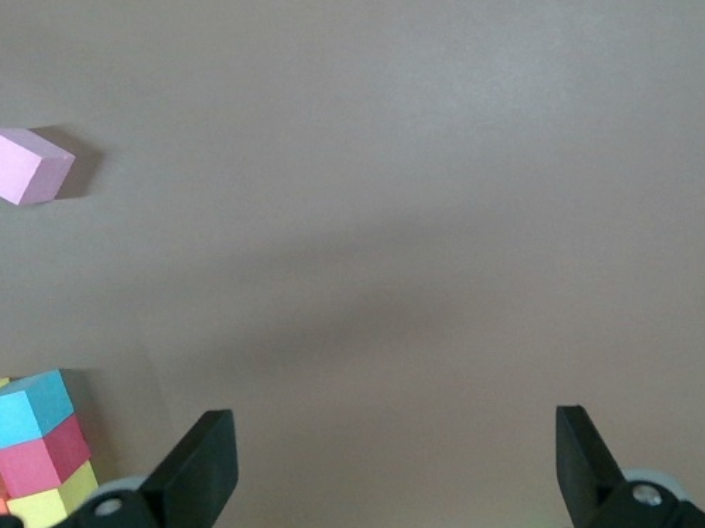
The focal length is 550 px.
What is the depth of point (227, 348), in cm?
65.8
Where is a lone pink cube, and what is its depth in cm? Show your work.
Pixel: (26, 165)
Endpoints: (1, 198), (36, 134)
Size in the image = √((36 − 1)² + (198 − 134)²) = 73 px
Physical size ≈ 7.9 cm
Distance = focal length × physical size ÷ size in the image = 550 × 7.9 ÷ 73 = 59.5 cm
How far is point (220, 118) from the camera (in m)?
0.62
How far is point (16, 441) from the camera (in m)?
0.61
